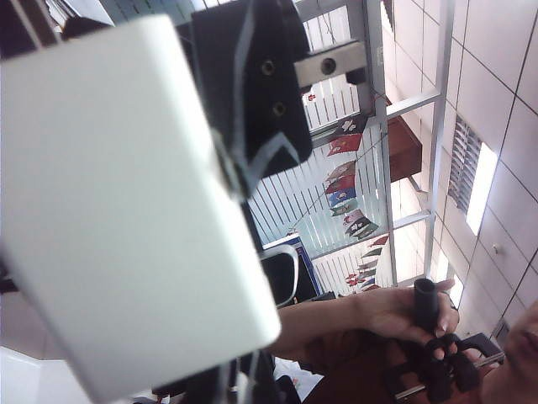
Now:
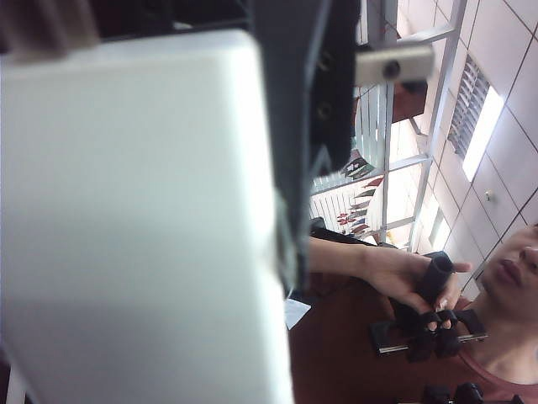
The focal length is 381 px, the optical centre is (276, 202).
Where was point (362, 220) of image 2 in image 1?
[372, 281]
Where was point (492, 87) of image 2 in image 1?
[484, 144]
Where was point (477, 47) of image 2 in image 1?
[464, 108]
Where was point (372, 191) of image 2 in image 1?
[379, 250]
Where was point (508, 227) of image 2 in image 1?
[521, 280]
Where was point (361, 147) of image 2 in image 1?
[363, 207]
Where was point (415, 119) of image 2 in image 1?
[414, 177]
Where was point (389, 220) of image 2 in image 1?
[400, 279]
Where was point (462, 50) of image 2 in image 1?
[451, 112]
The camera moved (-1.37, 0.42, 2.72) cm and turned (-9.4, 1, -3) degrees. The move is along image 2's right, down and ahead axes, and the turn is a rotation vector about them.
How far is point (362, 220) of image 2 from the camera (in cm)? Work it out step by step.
Same point in image 1: (372, 281)
Lens distortion: small
With the camera's turn undone = (372, 281) rotated by (9.4, -1, 3) degrees = (360, 222)
Disparity in x = 360 - 362 = -2 px, too small to triangulate
Estimated depth ≈ 344.6 cm
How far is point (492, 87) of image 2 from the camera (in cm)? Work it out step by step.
Same point in image 1: (484, 144)
Lens distortion: small
With the camera's turn undone = (484, 144) rotated by (9.4, -1, 3) degrees = (487, 90)
Disparity in x = 487 - 492 = -5 px, too small to triangulate
Estimated depth ≈ 225.9 cm
